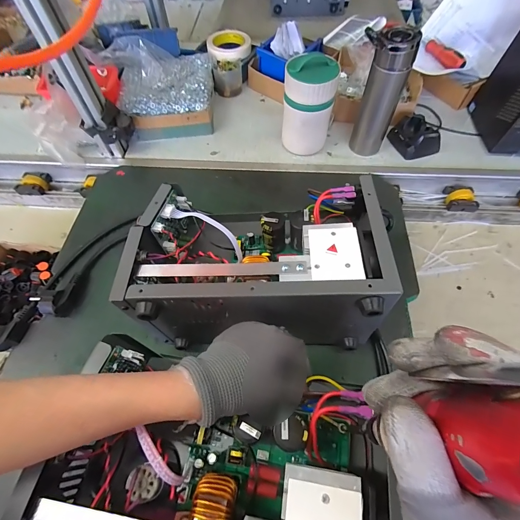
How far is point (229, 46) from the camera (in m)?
0.700
